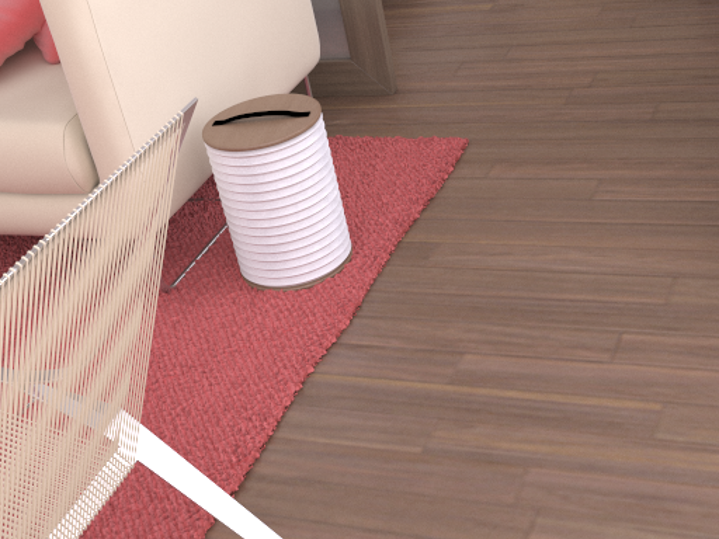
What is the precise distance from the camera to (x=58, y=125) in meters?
2.39

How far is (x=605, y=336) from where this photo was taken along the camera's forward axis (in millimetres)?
2185

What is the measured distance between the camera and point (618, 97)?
3.01m

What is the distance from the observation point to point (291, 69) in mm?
2945

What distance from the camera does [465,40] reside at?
3.52 m

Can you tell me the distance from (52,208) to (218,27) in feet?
1.71

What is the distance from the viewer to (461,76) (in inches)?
130

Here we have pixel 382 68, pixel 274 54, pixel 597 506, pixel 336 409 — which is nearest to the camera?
pixel 597 506

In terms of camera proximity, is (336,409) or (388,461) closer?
(388,461)

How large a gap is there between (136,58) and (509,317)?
854 mm

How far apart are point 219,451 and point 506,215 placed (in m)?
0.87

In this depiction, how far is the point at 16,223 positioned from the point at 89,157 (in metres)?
0.26

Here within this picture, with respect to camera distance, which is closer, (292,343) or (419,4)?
(292,343)

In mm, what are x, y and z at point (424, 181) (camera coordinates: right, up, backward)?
(144, 194, -2793)

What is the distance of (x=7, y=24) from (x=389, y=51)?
1.05 metres

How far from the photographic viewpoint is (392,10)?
3.85 meters

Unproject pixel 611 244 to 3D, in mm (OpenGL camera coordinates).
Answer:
(488, 47, -2441)

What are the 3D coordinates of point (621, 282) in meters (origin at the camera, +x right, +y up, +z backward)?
(0.48, -0.03, -2.32)

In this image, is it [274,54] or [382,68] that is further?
[382,68]

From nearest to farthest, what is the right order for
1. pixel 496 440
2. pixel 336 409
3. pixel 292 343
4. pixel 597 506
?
pixel 597 506 → pixel 496 440 → pixel 336 409 → pixel 292 343

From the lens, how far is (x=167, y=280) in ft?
8.64

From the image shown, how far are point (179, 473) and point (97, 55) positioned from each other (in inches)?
33.7

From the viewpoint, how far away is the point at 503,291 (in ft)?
7.79
